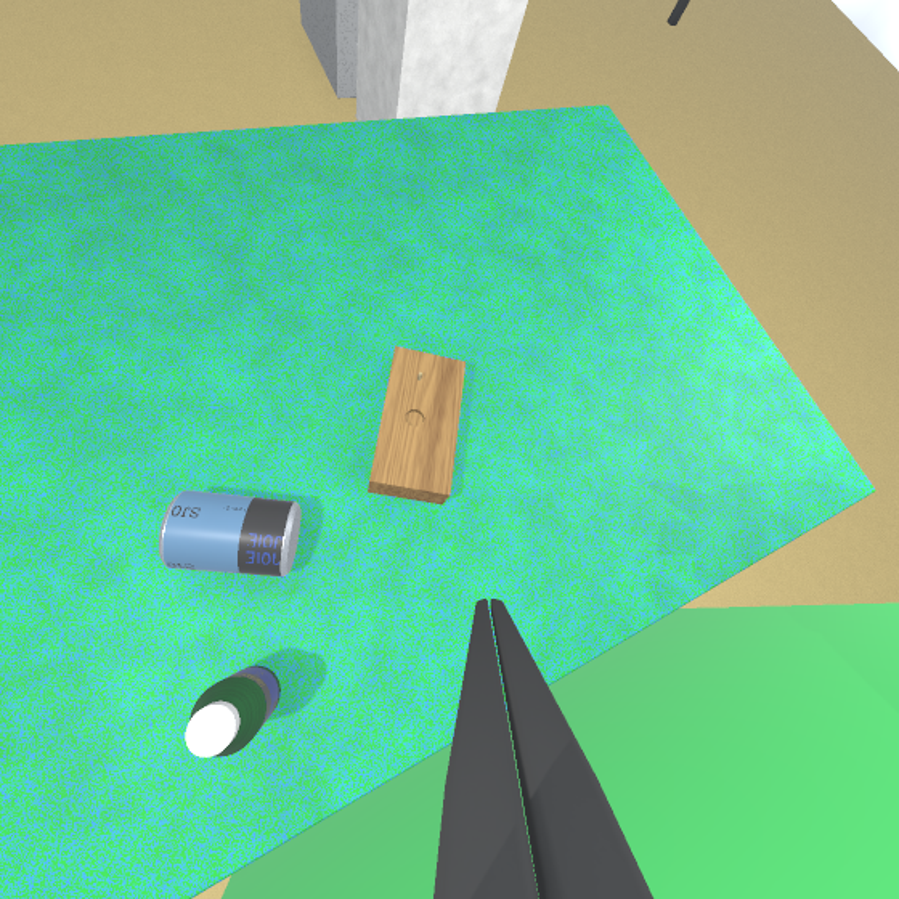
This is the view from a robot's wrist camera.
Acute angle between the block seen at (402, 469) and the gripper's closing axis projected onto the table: 82°
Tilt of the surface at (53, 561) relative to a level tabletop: 0°
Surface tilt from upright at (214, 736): 90°
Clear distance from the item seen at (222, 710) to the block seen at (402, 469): 0.201 metres
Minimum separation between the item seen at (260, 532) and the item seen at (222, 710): 0.082 metres
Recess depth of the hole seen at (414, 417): 0.007 metres
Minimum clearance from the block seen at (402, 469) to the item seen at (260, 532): 0.074 metres
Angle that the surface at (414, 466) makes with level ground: 0°
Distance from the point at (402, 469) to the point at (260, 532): 0.155 metres
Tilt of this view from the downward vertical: 24°
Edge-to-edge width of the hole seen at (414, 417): 0.022 metres
